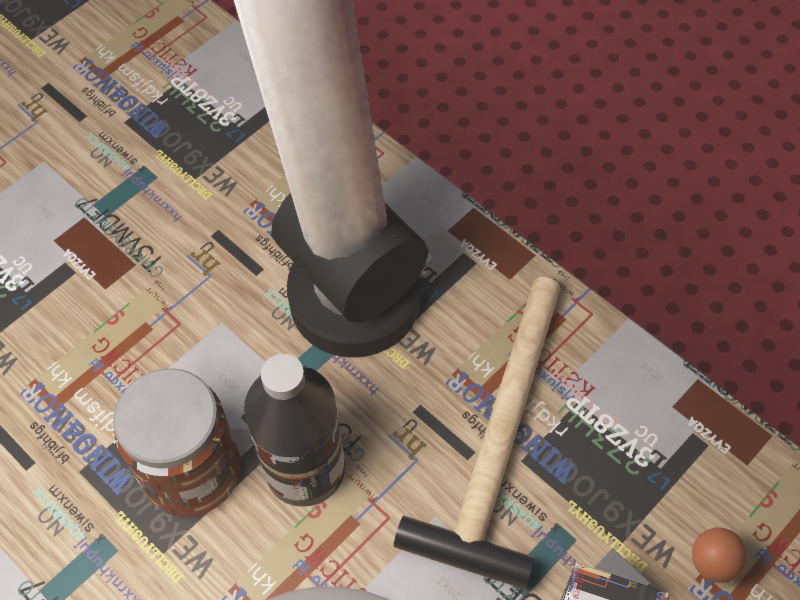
Operator: Camera-to-jar at <177, 442> range? Tell me briefly.
Robot: Roughly 83.9 centimetres from the viewpoint.
Operator: Report the depth value at the hammer at <491, 463>. Answer in a sentence.
Robot: It's about 92.7 centimetres away.
Operator: Work out how far the surface at <187, 441> is from the camera's viewpoint. Tell me briefly.
Robot: Approximately 83.9 centimetres.
Operator: How far is the bottle at <295, 431> away from the jar at <177, 442>? Answer in a sentence.
Robot: The distance is about 9.2 centimetres.
Operator: Where along the depth axis is the bottle at <295, 431>, counting from the camera? Answer in a sentence.
Robot: I'd estimate 82.0 centimetres.
Operator: How distant is the hammer at <491, 463> from the ball at <719, 555>? Tell me briefly.
Robot: Looks like 19.1 centimetres.
